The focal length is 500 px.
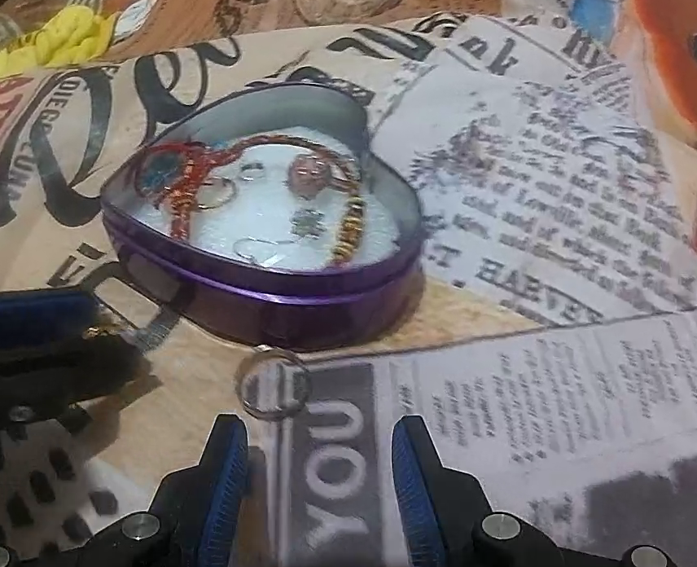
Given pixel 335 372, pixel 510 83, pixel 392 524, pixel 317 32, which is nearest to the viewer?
pixel 392 524

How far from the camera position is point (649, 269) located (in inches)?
6.81

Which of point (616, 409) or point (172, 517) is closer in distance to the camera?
point (172, 517)

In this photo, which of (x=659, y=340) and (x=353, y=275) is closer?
(x=353, y=275)

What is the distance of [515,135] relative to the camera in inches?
8.38

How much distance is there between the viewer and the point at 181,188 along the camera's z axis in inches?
6.38

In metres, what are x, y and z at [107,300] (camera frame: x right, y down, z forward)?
(-0.081, 0.005, 0.156)

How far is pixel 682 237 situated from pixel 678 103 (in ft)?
0.927

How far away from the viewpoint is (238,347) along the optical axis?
0.501 ft

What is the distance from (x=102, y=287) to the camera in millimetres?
160

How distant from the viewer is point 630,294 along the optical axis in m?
0.166

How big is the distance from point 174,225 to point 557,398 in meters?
0.130

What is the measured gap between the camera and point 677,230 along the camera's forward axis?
0.182 metres

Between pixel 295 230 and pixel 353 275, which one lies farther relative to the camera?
pixel 295 230

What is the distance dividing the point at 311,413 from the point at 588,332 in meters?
0.096

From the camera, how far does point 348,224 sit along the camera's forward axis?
155mm

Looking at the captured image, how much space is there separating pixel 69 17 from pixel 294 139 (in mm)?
522

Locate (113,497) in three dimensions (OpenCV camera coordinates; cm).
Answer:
(-6.3, 5.7, 11.6)

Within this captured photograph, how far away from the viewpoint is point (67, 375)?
111 mm

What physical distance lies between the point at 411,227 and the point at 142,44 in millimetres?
489

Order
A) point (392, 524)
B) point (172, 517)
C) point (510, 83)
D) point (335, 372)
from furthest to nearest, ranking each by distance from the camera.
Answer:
point (510, 83)
point (335, 372)
point (392, 524)
point (172, 517)

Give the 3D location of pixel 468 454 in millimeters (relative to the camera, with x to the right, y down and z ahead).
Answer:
(34, 47, 132)

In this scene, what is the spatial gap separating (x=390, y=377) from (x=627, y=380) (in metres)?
0.080
